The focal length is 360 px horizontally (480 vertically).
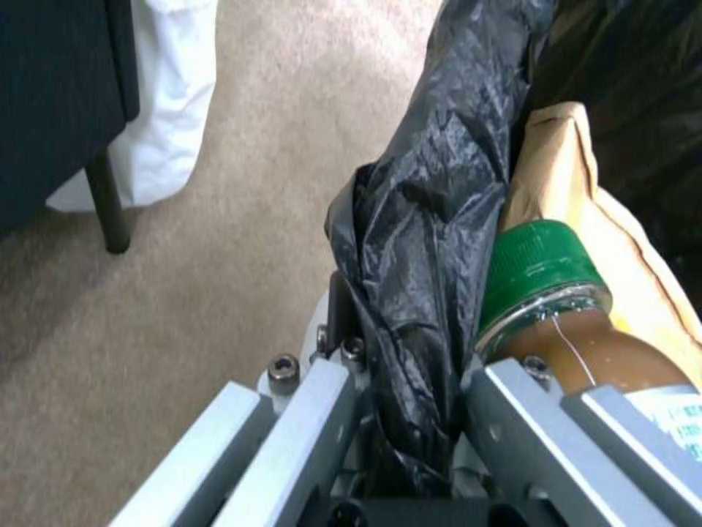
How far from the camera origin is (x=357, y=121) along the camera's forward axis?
0.679m

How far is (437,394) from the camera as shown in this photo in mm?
90

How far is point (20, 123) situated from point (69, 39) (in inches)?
1.91

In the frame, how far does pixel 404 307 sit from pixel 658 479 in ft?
0.180

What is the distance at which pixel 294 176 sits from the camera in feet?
1.928

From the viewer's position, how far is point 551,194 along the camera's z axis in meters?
0.140

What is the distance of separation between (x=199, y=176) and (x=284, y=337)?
215 mm

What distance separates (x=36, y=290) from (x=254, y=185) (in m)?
0.280

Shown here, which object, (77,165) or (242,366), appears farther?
(242,366)

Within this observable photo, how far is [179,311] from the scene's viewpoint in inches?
17.98

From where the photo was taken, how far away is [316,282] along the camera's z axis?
551 millimetres

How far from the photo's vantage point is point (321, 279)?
0.553 m

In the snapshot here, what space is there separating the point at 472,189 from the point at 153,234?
18.66 inches

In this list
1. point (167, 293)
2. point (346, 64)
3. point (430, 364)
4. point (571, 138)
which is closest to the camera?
point (430, 364)

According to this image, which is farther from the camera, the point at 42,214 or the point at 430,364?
the point at 42,214

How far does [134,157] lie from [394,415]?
1.301 ft

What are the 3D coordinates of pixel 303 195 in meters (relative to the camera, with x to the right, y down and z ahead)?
(-0.079, -0.081, 0.585)

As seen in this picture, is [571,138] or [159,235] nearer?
[571,138]

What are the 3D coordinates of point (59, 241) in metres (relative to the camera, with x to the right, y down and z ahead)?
(-0.350, -0.017, 0.423)

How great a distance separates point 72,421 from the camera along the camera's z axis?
0.380 m

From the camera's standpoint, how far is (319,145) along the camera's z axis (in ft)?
2.053

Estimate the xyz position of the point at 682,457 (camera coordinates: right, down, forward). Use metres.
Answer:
(0.061, 0.027, 0.066)

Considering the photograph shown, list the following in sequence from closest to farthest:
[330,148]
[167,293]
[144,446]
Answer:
[144,446] < [167,293] < [330,148]
